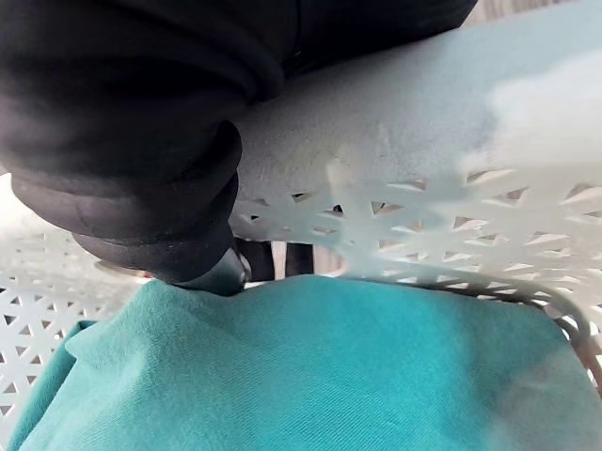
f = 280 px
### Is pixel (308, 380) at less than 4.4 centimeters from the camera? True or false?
False.

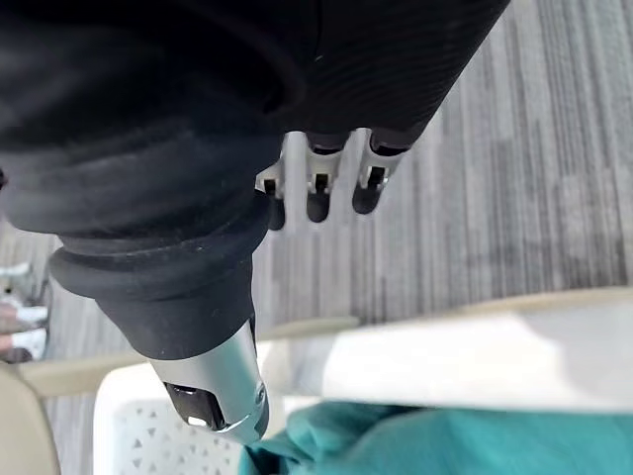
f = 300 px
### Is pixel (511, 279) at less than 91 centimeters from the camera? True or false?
True.

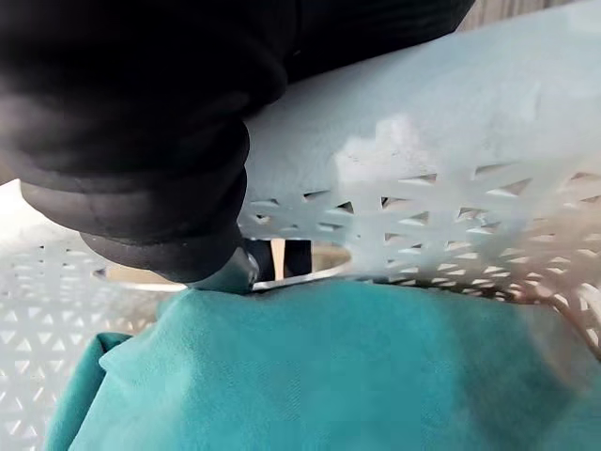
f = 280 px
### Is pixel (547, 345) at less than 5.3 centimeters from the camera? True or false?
False.

